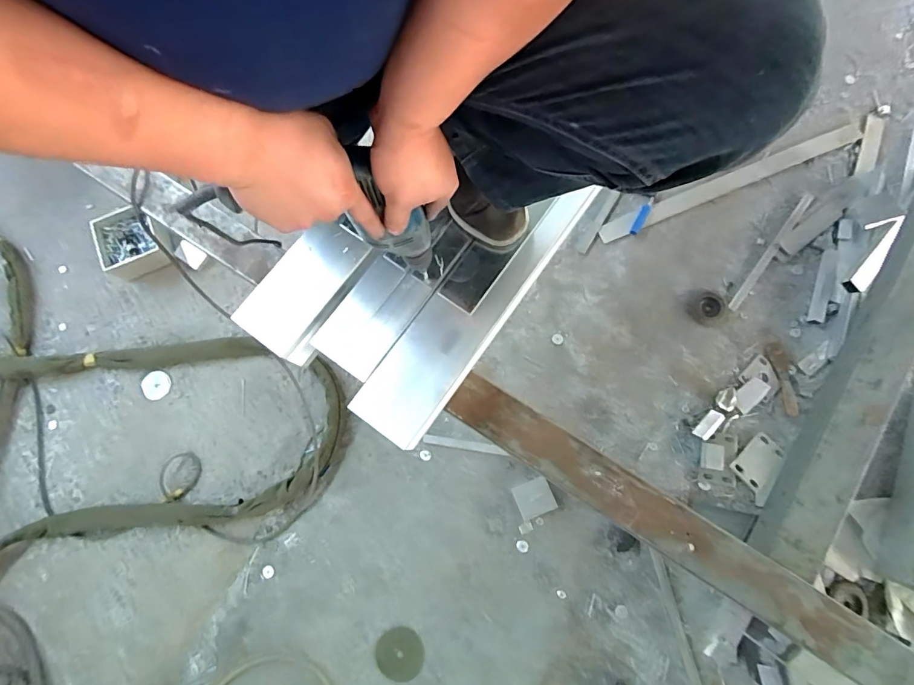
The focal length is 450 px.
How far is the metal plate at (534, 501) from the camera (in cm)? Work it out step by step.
Opposite edges: (516, 505), (552, 490)
Real size ~ 9.2 cm
Size in the image = sqrt((552 - 516)**2 + (505 - 490)**2) = 39 px
Distance = focal length * real size / size in the image = 450 * 9.2 / 39 = 106.2 cm
